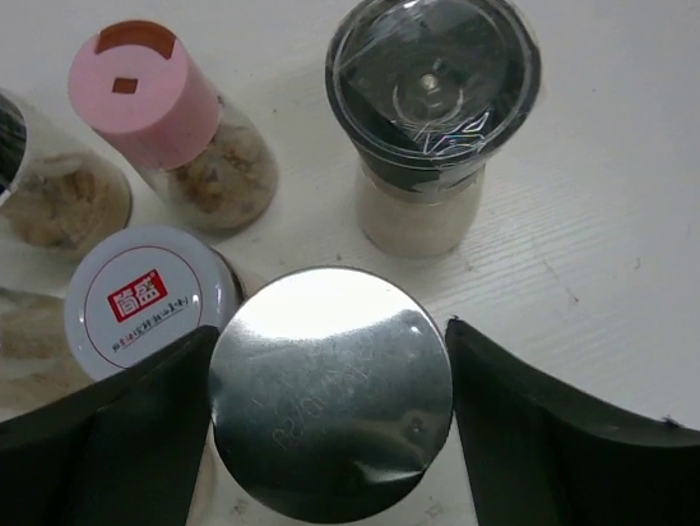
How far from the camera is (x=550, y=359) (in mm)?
252

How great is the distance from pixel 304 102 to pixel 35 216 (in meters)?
0.153

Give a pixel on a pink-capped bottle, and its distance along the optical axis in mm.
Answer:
(144, 95), 180 mm

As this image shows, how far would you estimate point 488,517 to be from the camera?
0.350ft

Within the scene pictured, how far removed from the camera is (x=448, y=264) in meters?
0.267

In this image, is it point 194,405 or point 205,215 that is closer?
point 194,405

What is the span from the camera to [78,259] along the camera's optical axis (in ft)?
0.910

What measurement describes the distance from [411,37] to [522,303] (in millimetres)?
158

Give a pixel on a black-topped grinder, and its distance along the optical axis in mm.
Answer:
(432, 67), 146 mm

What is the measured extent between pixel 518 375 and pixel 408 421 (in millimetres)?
26

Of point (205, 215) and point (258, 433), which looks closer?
point (258, 433)

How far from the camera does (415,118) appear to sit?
0.143m

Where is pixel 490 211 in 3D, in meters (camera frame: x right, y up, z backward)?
(0.076, 0.028, -0.271)

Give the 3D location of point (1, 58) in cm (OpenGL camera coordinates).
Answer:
(-22.3, 13.1, -31.8)

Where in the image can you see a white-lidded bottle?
(149,303)

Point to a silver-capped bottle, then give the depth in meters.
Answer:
(330, 401), 0.109 meters

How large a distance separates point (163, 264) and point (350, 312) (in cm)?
9.4

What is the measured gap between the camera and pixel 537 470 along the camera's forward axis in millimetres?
78

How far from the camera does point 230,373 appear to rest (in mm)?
112

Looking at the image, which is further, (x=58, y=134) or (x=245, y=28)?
(x=245, y=28)

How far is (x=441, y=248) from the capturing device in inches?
9.95
